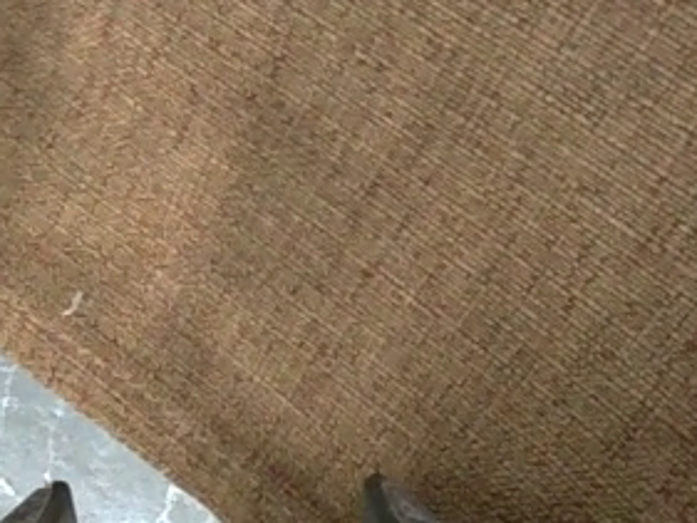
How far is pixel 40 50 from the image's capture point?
0.168m

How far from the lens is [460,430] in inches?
5.93

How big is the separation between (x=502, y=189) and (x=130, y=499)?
0.083 metres

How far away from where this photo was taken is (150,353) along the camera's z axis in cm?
16.8

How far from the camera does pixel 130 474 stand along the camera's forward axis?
0.586ft

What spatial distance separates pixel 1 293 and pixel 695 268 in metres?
0.108

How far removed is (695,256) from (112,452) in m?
0.098

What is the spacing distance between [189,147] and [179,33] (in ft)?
0.054

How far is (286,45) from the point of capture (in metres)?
0.155

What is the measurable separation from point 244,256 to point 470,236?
0.034 meters

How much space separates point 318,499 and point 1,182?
0.241ft

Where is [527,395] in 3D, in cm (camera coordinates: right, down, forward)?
(2.4, 1.8, 14.7)

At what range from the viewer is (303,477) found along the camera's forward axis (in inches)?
6.29

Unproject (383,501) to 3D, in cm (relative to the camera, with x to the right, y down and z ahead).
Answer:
(0.4, 3.0, 13.4)

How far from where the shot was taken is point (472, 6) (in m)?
0.145

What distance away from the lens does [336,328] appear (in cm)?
15.6

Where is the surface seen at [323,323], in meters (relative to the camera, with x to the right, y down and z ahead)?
(-0.004, 0.009, 0.156)

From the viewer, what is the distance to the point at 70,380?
0.173 m
